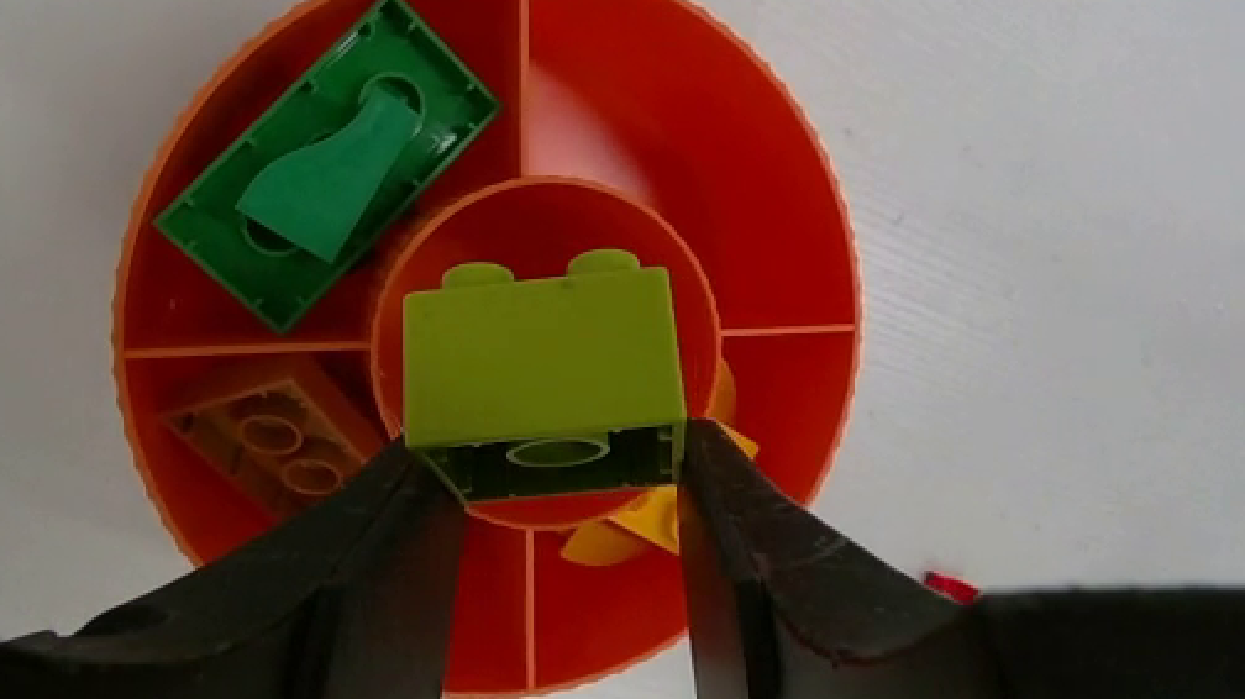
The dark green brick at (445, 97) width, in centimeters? Just about 3.1 cm.
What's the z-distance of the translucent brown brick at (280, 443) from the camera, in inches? Approximately 7.5 in.
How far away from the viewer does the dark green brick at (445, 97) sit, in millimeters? I'd estimate 193 mm.
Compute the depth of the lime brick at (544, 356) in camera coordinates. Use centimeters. Around 12.7 cm.
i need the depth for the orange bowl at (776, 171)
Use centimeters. 21.3 cm, roughly.
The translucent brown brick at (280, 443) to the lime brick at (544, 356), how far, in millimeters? 87 mm
